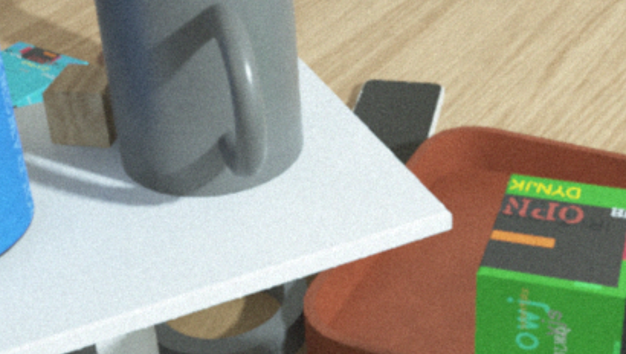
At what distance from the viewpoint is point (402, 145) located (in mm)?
839

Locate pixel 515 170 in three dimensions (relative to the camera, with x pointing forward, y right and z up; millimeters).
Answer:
(801, 147, 5)

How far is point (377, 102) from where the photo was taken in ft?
2.940

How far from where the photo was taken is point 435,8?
106.1cm

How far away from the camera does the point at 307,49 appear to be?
1002 millimetres

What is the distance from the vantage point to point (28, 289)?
0.367 meters

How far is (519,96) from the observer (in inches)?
35.74

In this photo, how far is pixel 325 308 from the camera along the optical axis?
0.674 m

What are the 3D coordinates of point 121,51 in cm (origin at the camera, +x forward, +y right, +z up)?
(38.3, -6.6, 4.3)

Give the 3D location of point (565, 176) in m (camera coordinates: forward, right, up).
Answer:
(0.784, 0.180, 0.000)

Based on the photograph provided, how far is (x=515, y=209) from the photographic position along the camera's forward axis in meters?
0.420

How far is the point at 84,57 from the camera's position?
1013mm
